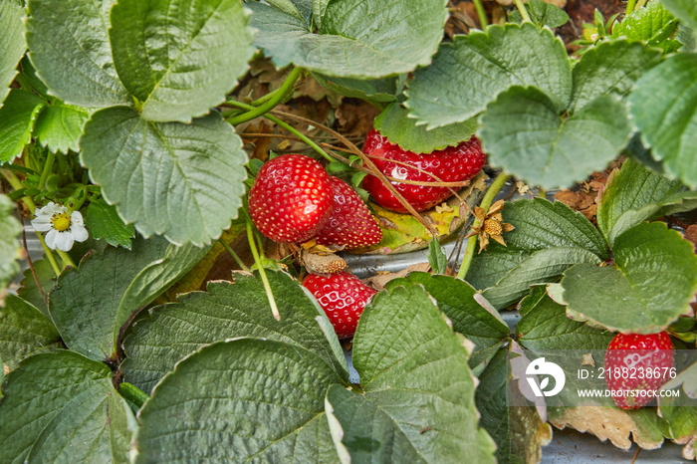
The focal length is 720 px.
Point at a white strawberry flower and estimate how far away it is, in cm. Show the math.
Pixel: (60, 226)
Endpoints: (36, 212), (84, 240)
Apparent size = √((84 − 36)² + (240 − 212)²) = 56 px
True size ≈ 2.1 cm
Depth = focal length × true size ÷ apparent size = 720 × 2.1 ÷ 56 = 27.0 cm
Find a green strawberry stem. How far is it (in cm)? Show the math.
Pixel: (287, 128)
Endpoints: (231, 100), (335, 159)
Apparent size = √((335 − 231)² + (159 − 100)²) = 120 px
True size ≈ 4.9 cm
Depth = focal length × true size ÷ apparent size = 720 × 4.9 ÷ 120 = 29.4 cm
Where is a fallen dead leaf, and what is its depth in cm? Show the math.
Pixel: (605, 426)
Endpoints: (551, 417), (662, 441)
Apparent size = √((662 − 551)² + (441 − 417)²) = 114 px
True size ≈ 4.1 cm
Depth = focal length × true size ÷ apparent size = 720 × 4.1 ÷ 114 = 25.9 cm
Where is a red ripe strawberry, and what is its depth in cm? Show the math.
Pixel: (427, 162)
Endpoints: (365, 176), (483, 164)
Apparent size = √((483 − 365)² + (176 − 164)²) = 119 px
True size ≈ 4.8 cm
Depth = focal length × true size ÷ apparent size = 720 × 4.8 ÷ 119 = 29.0 cm
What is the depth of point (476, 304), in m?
0.254
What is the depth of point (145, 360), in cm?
26.4
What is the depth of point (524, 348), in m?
0.264
